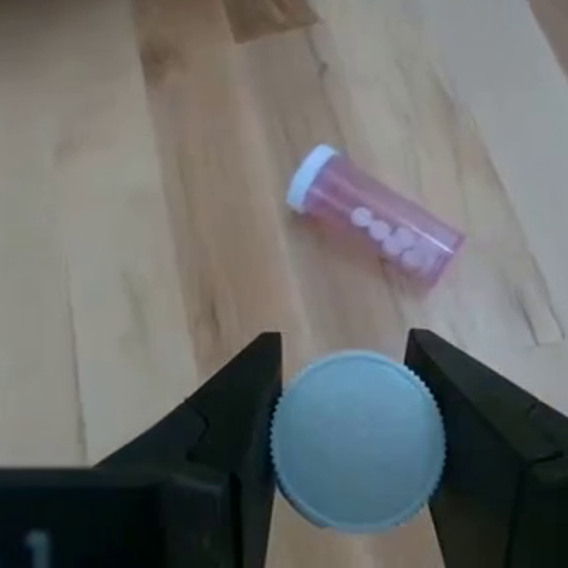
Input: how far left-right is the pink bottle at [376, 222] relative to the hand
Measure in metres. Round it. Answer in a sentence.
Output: I need to move sideways to line up with the pink bottle at [376, 222], and the move is 0.02 metres to the right.
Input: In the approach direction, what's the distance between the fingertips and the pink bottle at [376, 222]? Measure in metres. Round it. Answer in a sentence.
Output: The gripper's remaining advance to be level with the pink bottle at [376, 222] is 0.10 metres.
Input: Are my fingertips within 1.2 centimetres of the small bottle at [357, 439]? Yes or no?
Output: No.
